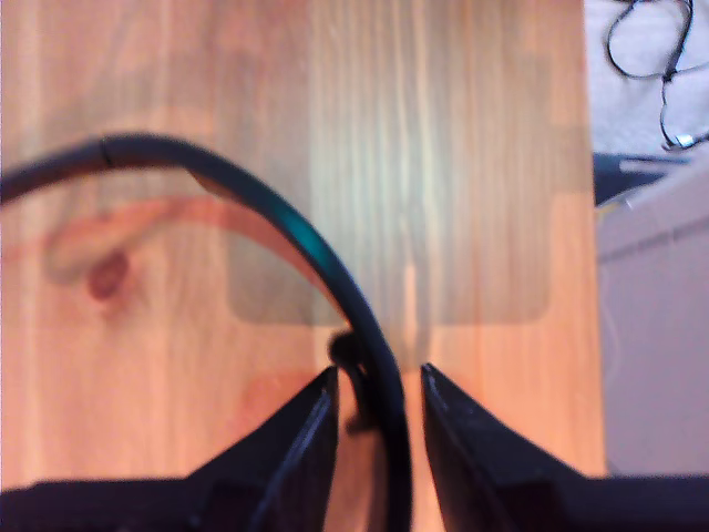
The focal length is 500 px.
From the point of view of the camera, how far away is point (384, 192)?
15.8 cm

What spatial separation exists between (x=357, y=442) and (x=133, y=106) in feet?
0.421

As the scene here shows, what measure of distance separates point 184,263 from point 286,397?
0.177ft

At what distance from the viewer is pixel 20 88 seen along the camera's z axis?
16.7cm

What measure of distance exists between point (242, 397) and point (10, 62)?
0.136 meters

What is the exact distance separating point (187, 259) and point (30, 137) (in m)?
0.067

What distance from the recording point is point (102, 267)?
163 mm

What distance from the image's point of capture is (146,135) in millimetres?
163

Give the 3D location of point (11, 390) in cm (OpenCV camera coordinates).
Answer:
(-11.4, 3.8, 16.3)

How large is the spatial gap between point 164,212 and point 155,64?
0.048m

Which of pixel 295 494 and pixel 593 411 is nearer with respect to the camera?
pixel 295 494

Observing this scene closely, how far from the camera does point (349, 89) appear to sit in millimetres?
160

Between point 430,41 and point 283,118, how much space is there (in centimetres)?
5.3

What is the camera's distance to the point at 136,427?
0.524 ft

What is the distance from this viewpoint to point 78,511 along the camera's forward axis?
0.055 metres

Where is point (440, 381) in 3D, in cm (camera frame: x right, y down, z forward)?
(1.8, 2.6, 11.8)

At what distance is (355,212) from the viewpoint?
0.520ft

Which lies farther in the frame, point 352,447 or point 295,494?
point 352,447

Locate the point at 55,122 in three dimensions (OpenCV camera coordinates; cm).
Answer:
(-10.1, -4.9, 16.6)

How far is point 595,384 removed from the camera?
15.2 centimetres
